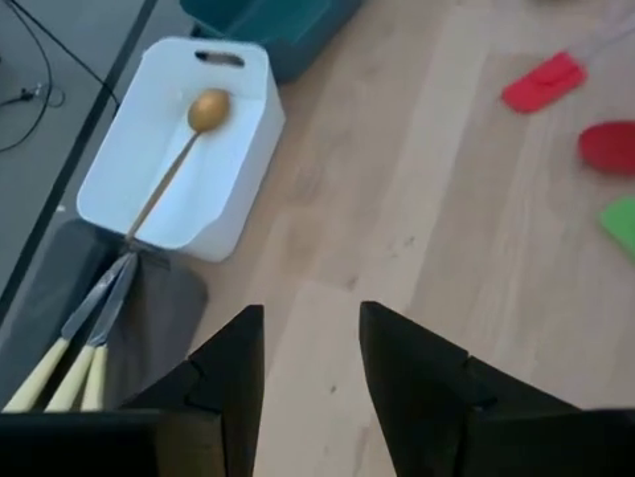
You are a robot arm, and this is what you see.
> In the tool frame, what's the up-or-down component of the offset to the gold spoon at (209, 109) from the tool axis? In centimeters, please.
up: 3.3 cm
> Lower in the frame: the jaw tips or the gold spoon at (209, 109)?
the jaw tips
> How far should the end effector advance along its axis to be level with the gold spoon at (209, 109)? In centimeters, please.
roughly 37.3 cm
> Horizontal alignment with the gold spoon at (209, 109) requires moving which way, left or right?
left
